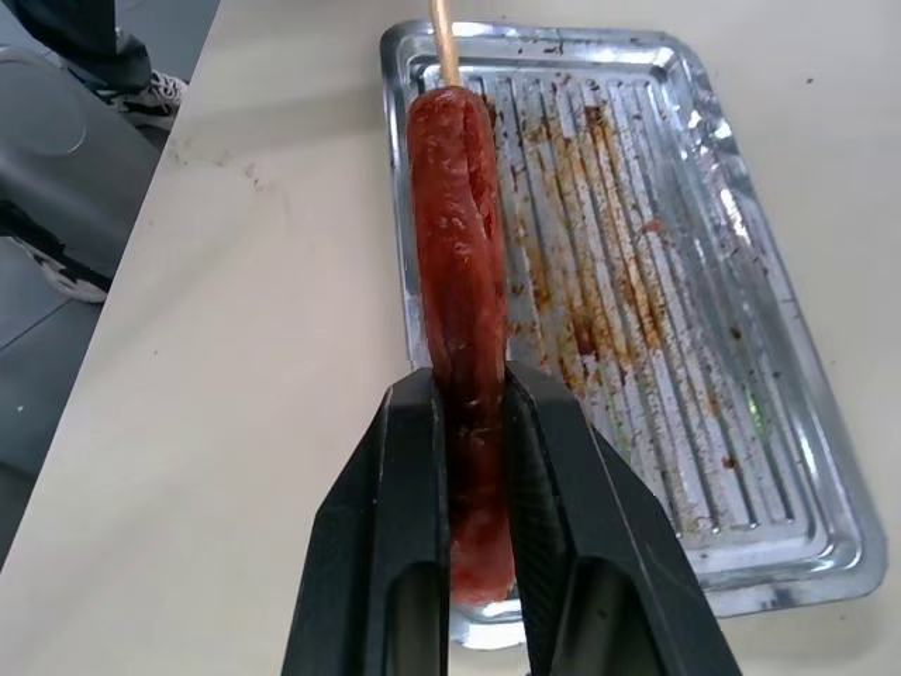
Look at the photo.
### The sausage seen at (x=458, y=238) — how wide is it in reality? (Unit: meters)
0.012 meters

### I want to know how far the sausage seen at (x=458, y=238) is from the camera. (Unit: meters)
0.091 meters

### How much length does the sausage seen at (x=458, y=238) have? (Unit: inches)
3.6 inches

